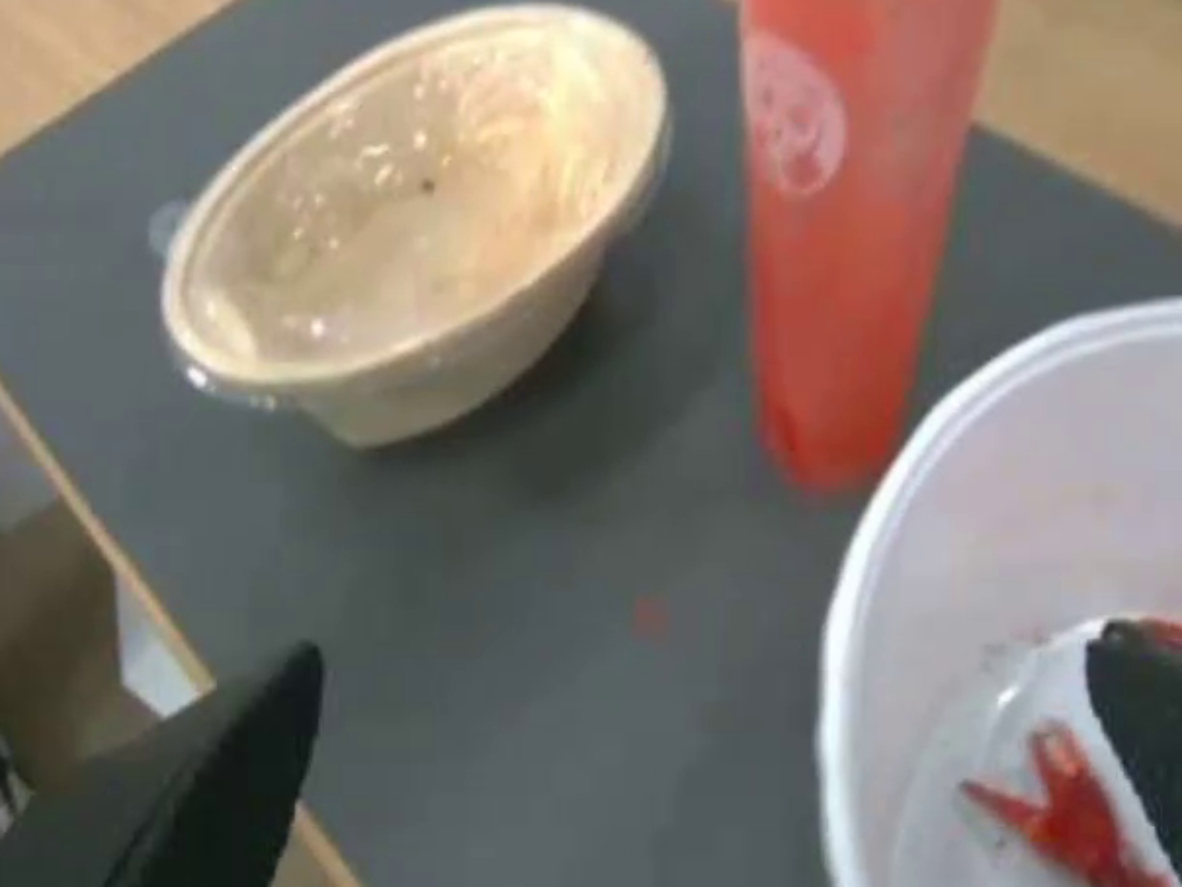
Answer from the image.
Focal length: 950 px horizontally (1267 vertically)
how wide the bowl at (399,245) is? 14.3 centimeters
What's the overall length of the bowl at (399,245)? 20.5 centimeters
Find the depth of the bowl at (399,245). 44.2 centimeters
